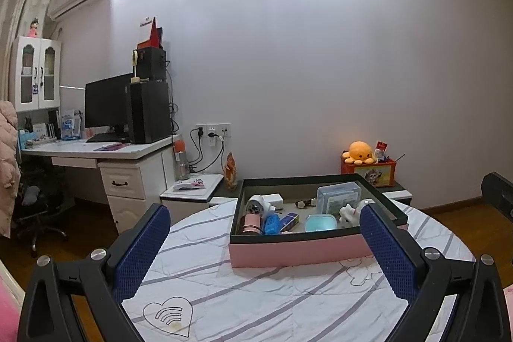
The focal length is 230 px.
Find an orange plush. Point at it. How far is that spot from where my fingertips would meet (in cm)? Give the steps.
Where the fingertips would meet: at (262, 198), depth ≈ 13.1 cm
Orange plush: at (360, 153), depth ≈ 126.8 cm
Forward = object depth - fingertip depth = 126.8 - 13.1 = 113.7 cm
Right of the fingertips ≈ 57.6 cm
Down from the fingertips ≈ 5.1 cm
Straight-line distance = √(forward² + right² + down²) = √(113.7² + 57.6² + 5.1²) = 127.6 cm
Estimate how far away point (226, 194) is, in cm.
131.1
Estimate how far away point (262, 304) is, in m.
0.225
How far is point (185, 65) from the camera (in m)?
1.466
